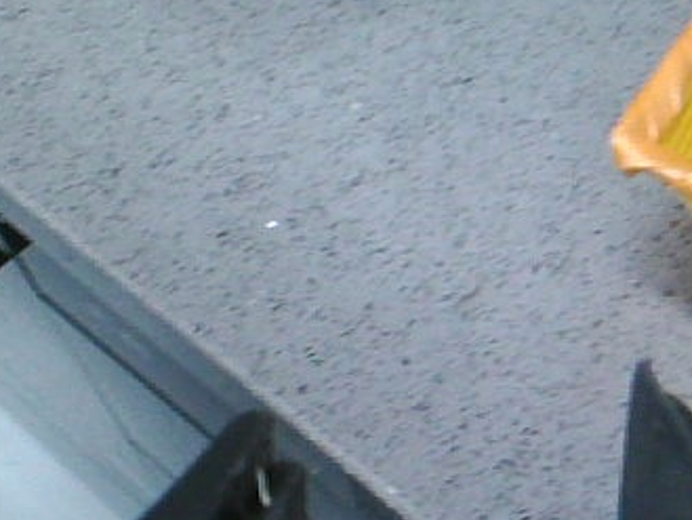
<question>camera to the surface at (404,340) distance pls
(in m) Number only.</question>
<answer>0.352</answer>
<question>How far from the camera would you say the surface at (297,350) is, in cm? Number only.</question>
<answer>35.4</answer>
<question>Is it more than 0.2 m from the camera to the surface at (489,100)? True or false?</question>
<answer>True</answer>
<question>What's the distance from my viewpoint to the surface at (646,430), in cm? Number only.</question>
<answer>10.3</answer>
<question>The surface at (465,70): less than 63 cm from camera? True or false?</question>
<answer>True</answer>
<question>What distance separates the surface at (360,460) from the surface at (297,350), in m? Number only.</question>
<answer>0.045</answer>
